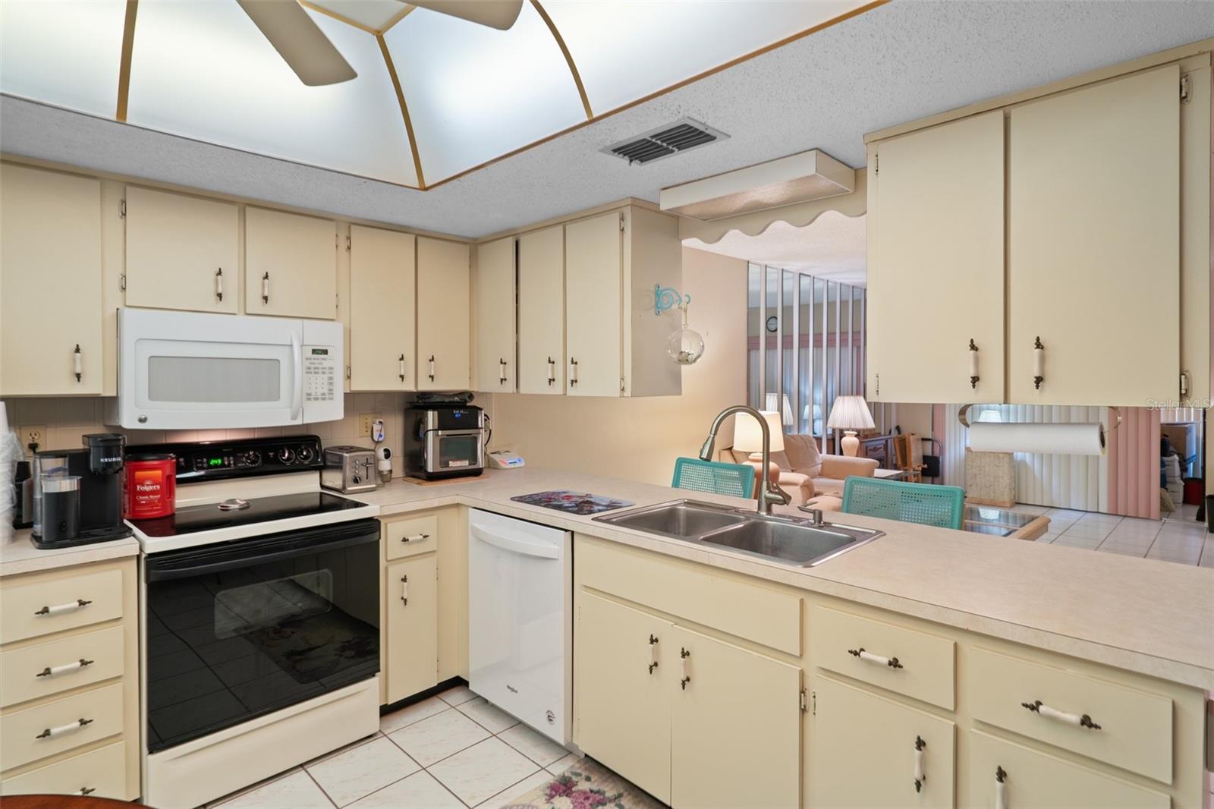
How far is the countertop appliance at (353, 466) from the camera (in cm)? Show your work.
Edge pixels: (320, 474), (378, 474)
Real size: about 26.5 cm
Apparent size = 378 - 320 = 58 px
Focal length: about 610 px
Depth = focal length * real size / apparent size = 610 * 26.5 / 58 = 278.7 cm
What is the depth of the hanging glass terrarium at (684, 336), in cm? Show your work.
Edge pixels: (666, 286), (690, 365)
Real size: about 32.7 cm
Apparent size = sqrt((690 - 666)^2 + (365 - 286)^2) = 83 px
Depth = focal length * real size / apparent size = 610 * 32.7 / 83 = 240.3 cm
